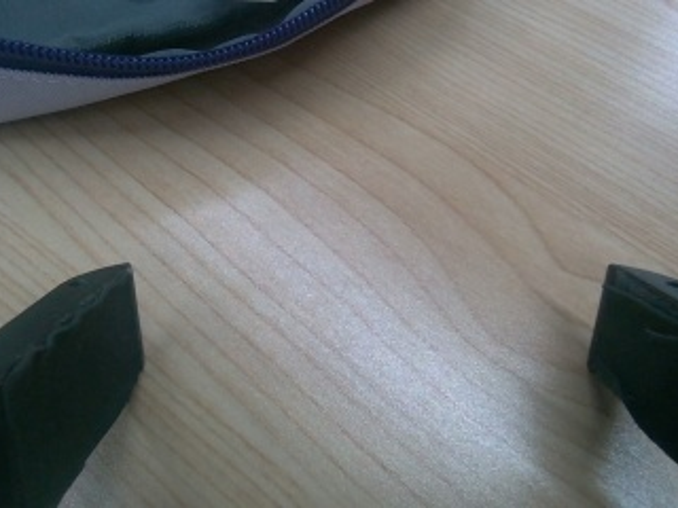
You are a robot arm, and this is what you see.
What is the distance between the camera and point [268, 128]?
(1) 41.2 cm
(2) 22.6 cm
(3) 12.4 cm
3
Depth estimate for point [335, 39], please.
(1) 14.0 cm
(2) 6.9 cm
1
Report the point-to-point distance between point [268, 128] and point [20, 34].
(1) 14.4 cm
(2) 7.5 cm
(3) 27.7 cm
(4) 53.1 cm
2
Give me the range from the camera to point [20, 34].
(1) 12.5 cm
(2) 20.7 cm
1
